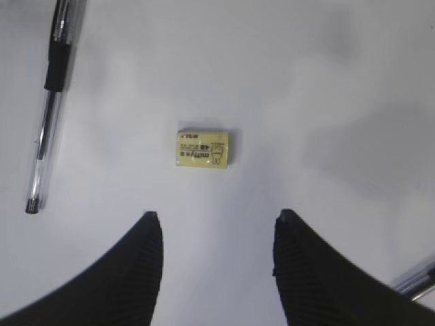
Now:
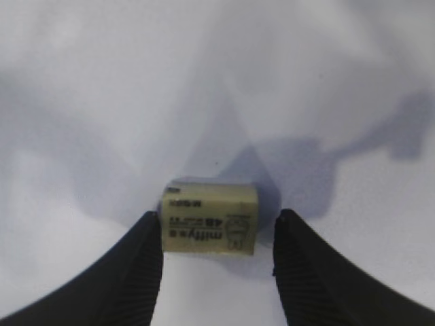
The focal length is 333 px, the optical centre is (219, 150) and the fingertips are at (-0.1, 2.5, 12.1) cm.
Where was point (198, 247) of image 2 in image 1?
[196, 162]
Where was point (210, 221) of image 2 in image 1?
[202, 146]
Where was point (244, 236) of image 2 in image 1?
[220, 156]
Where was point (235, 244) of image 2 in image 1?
[216, 160]
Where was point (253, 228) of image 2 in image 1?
[226, 152]
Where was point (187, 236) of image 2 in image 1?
[190, 155]
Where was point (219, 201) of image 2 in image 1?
[208, 135]
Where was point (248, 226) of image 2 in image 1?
[223, 150]
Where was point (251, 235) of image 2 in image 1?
[224, 156]
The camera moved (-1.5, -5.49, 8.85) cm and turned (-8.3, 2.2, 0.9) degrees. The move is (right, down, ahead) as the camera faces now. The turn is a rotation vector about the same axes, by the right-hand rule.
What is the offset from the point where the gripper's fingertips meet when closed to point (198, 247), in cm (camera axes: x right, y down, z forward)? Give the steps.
Match in image 1: (196, 162)
Lens distortion: small
With the camera's turn undone = (196, 162) rotated by (8.3, -2.2, -0.9) degrees = (183, 114)
Shift in y = 114 − 247 = -133 px
Pixels from centre = 114 − 150 = -36 px
Depth = (focal length × move down − pixels from centre × move ahead) / shift = (333 × (-5.49) − (-36) × 8.85) / (-133) = (-1828.17 − (-318.6)) / (-133) = -1509.57 / (-133) = 11.4 cm
Right of the camera = (x − centre x) × depth / focal length = (198 − 219) × 11.4 / 333 = -0.7 cm
Down from the camera = (y − centre y) × depth / focal length = (247 − 150) × 11.4 / 333 = 3.3 cm
Offset = (right, down, depth) − fingertips = (-0.7, 3.3, 11.4) − (-0.1, 2.5, 12.1) = (-0.6, 0.8, -0.7) cm
Would closing now pinch that exact spot? yes
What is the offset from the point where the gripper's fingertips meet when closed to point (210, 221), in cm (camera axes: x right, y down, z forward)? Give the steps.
Match in image 1: (202, 146)
Lens distortion: small
With the camera's turn undone = (202, 146) rotated by (8.3, -2.2, -0.9) degrees = (188, 98)
Shift in y = 98 − 221 = -123 px
Pixels from centre = 98 − 150 = -52 px
Depth = (focal length × move down − pixels from centre × move ahead) / shift = (333 × (-5.49) − (-52) × 8.85) / (-123) = (-1828.17 − (-460.2)) / (-123) = -1367.97 / (-123) = 11.1 cm
Right of the camera = (x − centre x) × depth / focal length = (210 − 219) × 11.1 / 333 = -0.3 cm
Down from the camera = (y − centre y) × depth / focal length = (221 − 150) × 11.1 / 333 = 2.4 cm
Offset = (right, down, depth) − fingertips = (-0.3, 2.4, 11.1) − (-0.1, 2.5, 12.1) = (-0.2, -0.1, -1.0) cm
Would closing now pinch that exact spot? yes
